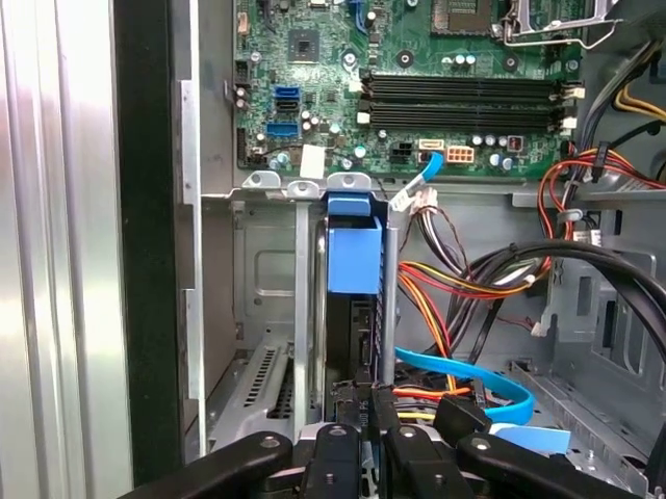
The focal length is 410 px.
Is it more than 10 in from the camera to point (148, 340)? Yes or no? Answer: no
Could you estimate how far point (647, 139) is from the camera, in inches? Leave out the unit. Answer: 12.0
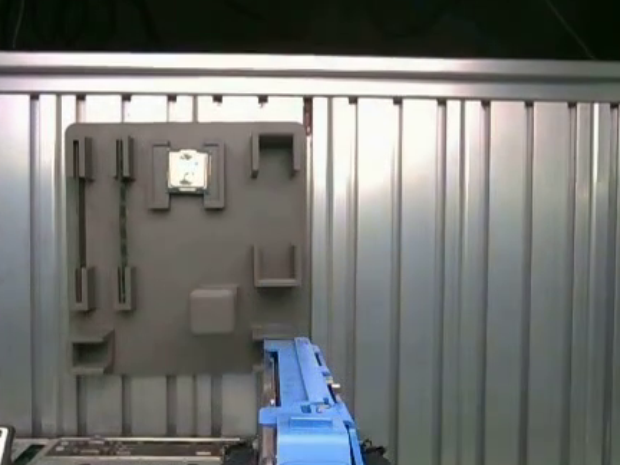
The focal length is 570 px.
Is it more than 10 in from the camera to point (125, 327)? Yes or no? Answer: yes
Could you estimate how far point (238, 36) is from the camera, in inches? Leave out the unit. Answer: 51.5
